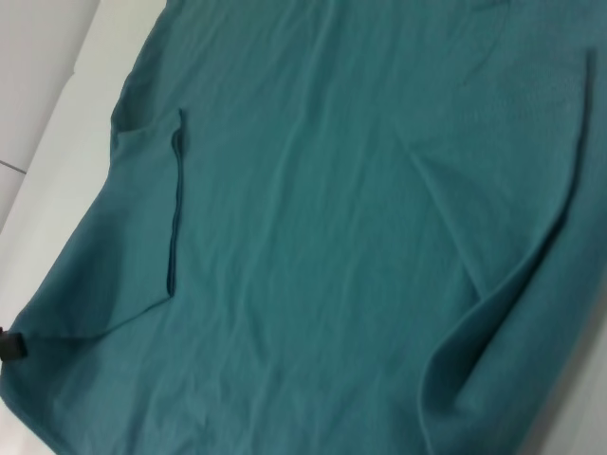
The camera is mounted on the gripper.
[request] the camera and point (368, 191) less than 5 inches apart? True or false?
[reply] false
[request] What's the depth to point (409, 168)?
[reply] 11.4 inches
[request] Can you tell if point (34, 138) is more than 84 inches away from the camera? True or false?
[reply] false
[request] How far are point (368, 191) and point (409, 168) from each other?
[reply] 1.0 inches
[request] Estimate how far from the lens point (463, 94) is.
[reply] 11.0 inches
